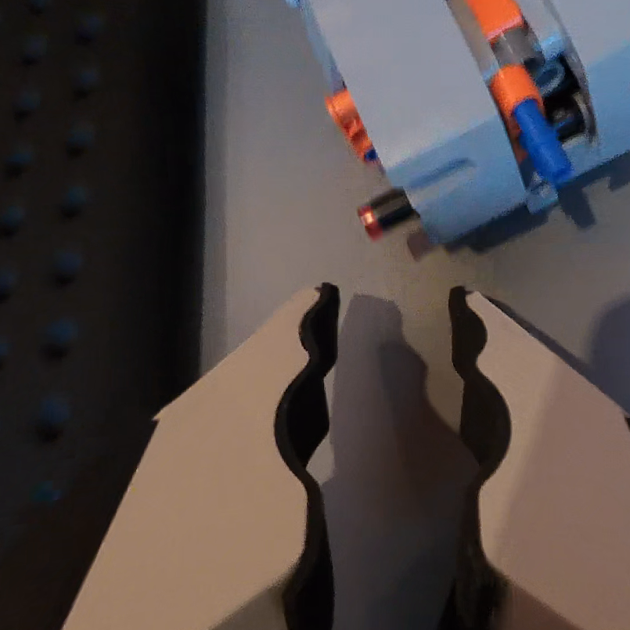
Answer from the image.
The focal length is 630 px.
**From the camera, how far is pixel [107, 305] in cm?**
17.9 centimeters

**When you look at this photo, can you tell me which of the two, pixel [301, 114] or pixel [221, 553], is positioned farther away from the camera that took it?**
Pixel [301, 114]

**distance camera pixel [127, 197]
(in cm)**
19.2 centimeters

